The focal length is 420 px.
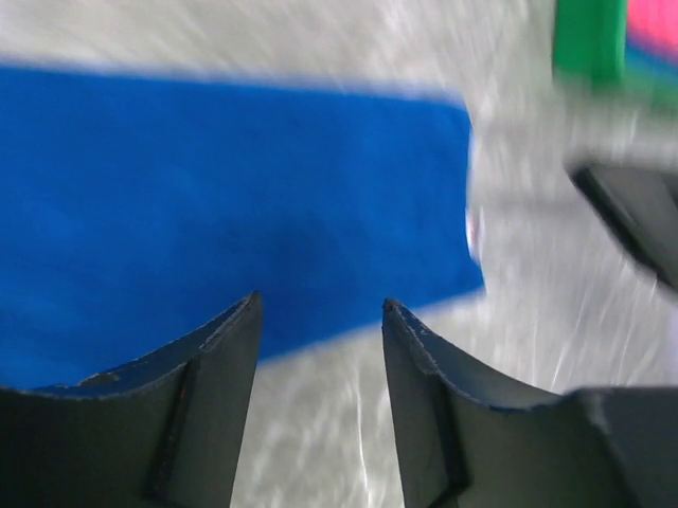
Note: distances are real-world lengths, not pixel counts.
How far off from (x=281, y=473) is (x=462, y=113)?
11.44 inches

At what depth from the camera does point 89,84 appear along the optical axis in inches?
7.47

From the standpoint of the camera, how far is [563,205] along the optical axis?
0.405 meters

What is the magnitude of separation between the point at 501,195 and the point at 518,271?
75 millimetres

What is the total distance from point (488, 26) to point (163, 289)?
1.018 feet

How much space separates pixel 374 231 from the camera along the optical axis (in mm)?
281

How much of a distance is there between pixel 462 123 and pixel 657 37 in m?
0.248

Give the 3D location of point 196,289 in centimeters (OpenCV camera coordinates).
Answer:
(-7.6, 1.8, 22.4)

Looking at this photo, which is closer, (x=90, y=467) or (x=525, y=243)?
(x=90, y=467)

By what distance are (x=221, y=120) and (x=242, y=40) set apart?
47 millimetres

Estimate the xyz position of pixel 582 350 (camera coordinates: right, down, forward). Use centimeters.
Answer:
(27.0, 10.4, 45.3)

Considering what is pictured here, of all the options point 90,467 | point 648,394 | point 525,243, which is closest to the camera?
point 648,394

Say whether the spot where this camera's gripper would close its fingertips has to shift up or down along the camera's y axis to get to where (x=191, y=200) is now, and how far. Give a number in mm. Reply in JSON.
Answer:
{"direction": "up", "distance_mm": 47}

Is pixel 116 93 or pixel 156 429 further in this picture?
pixel 116 93

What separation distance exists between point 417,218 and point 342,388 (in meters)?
0.132

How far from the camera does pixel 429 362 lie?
0.087 m

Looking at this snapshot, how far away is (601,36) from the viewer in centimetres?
32.6

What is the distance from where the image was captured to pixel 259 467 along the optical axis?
26.2 cm

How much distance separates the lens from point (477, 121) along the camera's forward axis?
0.330 metres

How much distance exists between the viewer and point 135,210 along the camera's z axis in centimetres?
20.1

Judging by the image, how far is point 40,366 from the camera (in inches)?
7.60

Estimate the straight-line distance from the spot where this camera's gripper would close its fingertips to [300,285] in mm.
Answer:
108

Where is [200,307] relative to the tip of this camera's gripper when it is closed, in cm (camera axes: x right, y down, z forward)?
(-6.9, 1.0, 7.7)

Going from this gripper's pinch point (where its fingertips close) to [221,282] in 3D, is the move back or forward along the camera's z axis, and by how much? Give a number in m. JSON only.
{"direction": "forward", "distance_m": 0.081}

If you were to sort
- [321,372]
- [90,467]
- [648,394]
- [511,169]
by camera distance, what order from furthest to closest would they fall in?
[511,169] → [321,372] → [90,467] → [648,394]

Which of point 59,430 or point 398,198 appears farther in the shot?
point 398,198

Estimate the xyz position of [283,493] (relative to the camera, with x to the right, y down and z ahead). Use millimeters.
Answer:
(-36, 158, 273)
